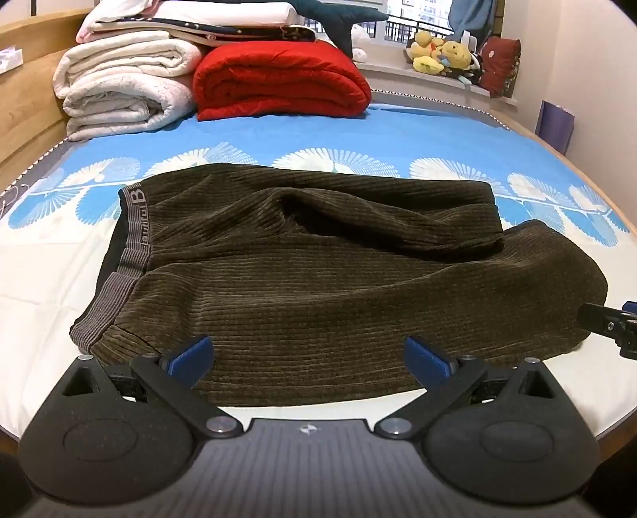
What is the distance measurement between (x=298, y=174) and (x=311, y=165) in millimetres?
187

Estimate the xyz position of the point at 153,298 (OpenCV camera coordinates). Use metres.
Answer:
(-0.193, 0.037, 0.327)

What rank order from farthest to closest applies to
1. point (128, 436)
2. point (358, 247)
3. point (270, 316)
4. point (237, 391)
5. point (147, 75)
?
point (147, 75), point (358, 247), point (270, 316), point (237, 391), point (128, 436)

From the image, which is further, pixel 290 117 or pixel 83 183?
pixel 290 117

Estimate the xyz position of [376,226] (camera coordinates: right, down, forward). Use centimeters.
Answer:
(9.1, -5.7, 40.6)

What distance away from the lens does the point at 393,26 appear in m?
1.645

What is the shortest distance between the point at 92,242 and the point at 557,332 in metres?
0.755

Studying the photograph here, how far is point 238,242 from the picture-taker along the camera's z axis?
1.343 feet

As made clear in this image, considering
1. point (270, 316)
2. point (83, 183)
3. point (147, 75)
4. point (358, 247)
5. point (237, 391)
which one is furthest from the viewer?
point (147, 75)

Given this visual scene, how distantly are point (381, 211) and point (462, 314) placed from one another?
7.32 inches

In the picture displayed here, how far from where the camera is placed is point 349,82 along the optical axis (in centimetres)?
81.0

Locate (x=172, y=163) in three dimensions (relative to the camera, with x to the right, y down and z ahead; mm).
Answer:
(-336, -254, 636)

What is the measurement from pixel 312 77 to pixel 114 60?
0.732m

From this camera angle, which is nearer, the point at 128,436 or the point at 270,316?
the point at 128,436

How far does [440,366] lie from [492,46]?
1905mm

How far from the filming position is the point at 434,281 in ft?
1.174

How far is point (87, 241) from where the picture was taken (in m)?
0.425

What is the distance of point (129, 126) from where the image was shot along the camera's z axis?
812 millimetres

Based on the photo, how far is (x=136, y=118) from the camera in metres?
0.794

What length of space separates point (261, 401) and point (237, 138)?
69.6 centimetres

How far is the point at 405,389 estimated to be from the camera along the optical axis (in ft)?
0.901

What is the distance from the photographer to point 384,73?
3.974ft

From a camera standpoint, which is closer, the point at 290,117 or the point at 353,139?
the point at 353,139
